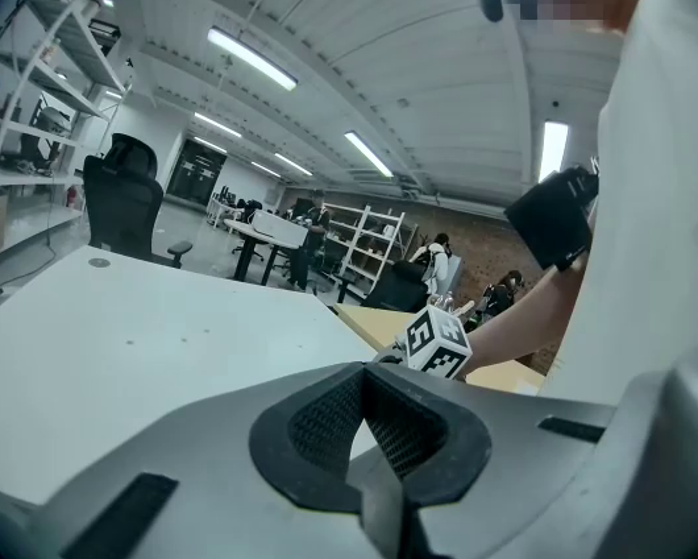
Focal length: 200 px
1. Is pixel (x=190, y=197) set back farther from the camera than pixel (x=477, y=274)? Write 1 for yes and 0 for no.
1
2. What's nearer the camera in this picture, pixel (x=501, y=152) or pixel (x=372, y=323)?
Pixel (x=372, y=323).
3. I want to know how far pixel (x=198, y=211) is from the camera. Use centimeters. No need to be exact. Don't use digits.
Four hundred eighty-eight centimetres.
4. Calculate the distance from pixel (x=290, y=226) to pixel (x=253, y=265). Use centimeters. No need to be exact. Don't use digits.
One hundred fifty centimetres.
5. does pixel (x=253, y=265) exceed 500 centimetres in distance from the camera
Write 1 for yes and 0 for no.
0
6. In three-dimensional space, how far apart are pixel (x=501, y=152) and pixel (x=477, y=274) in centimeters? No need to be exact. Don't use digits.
Two hundred two centimetres.
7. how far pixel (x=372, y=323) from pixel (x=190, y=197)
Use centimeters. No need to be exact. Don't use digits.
Six hundred fifty-eight centimetres.
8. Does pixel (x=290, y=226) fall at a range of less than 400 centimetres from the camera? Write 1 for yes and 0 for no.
1
